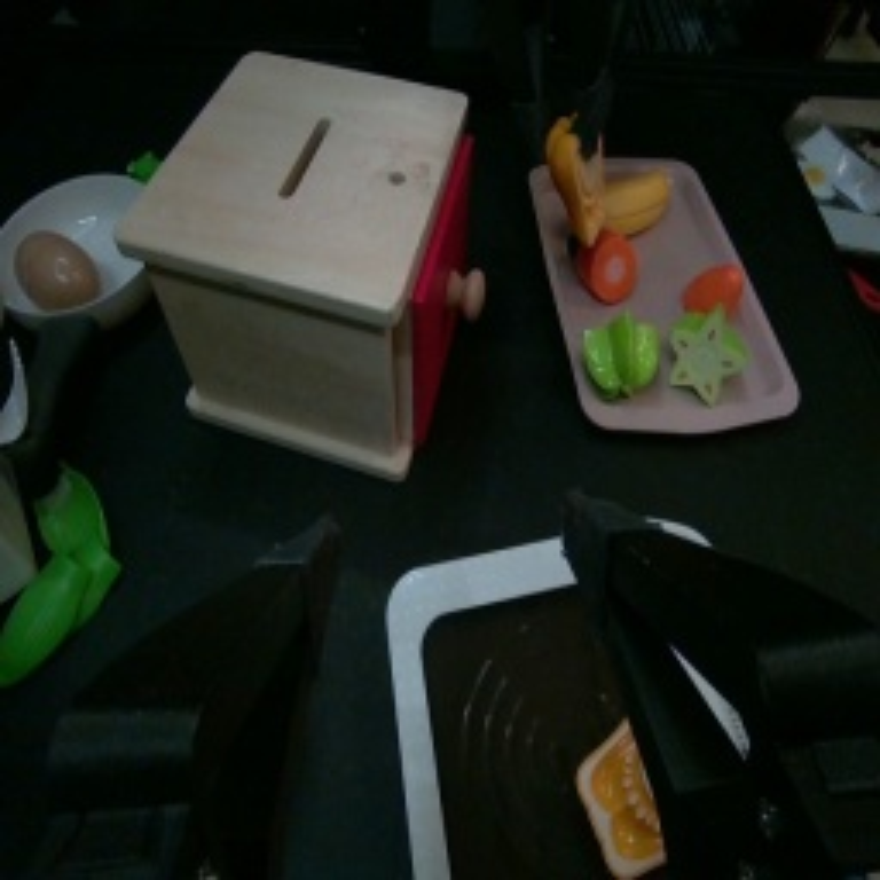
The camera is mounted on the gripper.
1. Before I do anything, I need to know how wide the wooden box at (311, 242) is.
About 154 mm across.
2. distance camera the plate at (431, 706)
The camera is 279 mm from the plate at (431, 706).
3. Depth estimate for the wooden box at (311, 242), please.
Roughly 269 mm.
